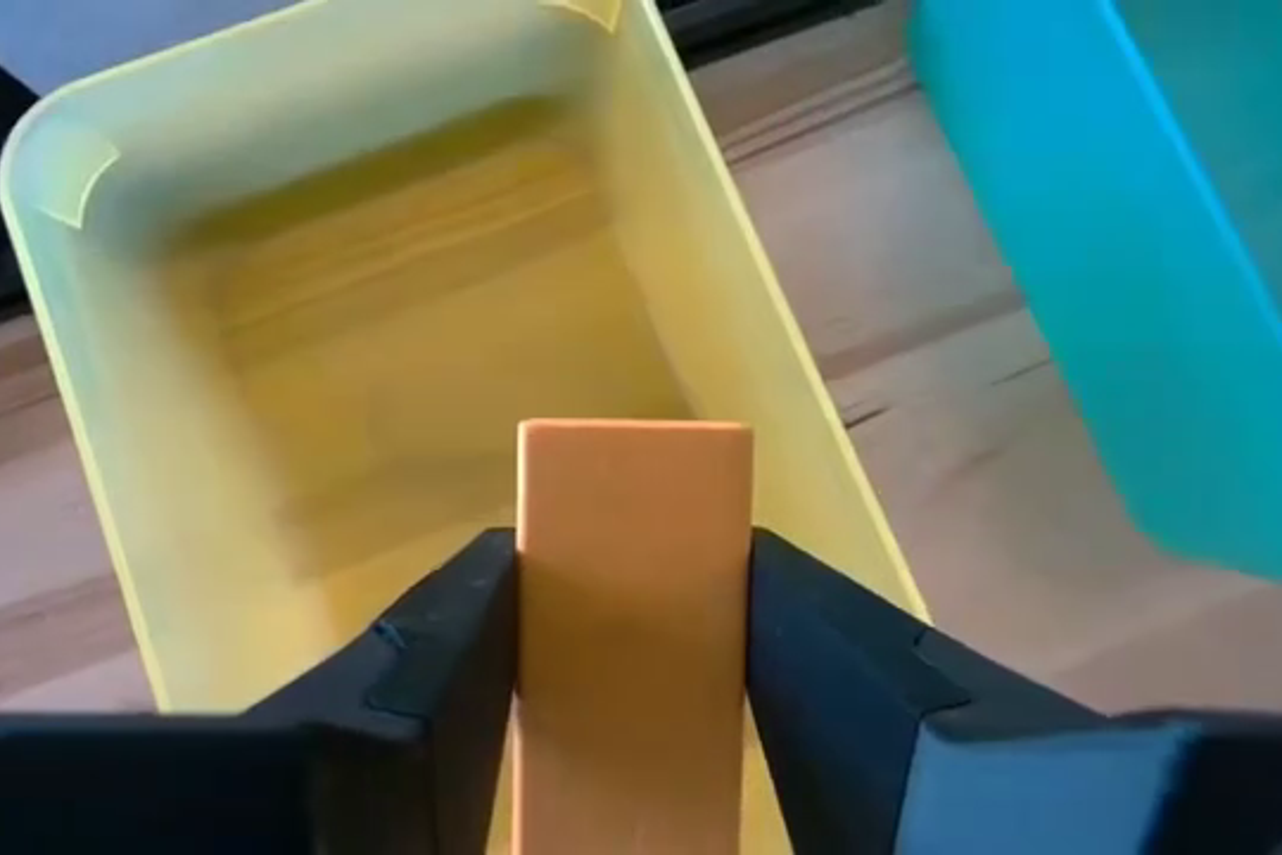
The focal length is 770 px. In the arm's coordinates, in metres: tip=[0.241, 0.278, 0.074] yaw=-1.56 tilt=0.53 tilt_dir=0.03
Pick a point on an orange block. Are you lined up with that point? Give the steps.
Orange block: pixel (632, 547)
Where the gripper would land: (631, 568)
Gap right in the image ≈ -0.001 m
Gap up in the image ≈ 0.003 m
Image right, in the arm's axes = (cos(yaw), sin(yaw)) = (cos(-1.56), sin(-1.56)) = (0.011, -1.000)
Image up, in the arm's axes = (-sin(yaw), cos(yaw)) = (1.000, 0.011)
Move = gap right × image right + gap up × image up = -0.001 × (0.011, -1.000) + 0.003 × (1.000, 0.011) = (0.003, 0.001) m
Target = tip + move = (0.241, 0.278) + (0.003, 0.001) = (0.244, 0.279) m
Distance to move = √(0.003² + 0.001²) = 0.003 m
Lined up (within 0.02 m)? 0.003 < 0.02, so yes
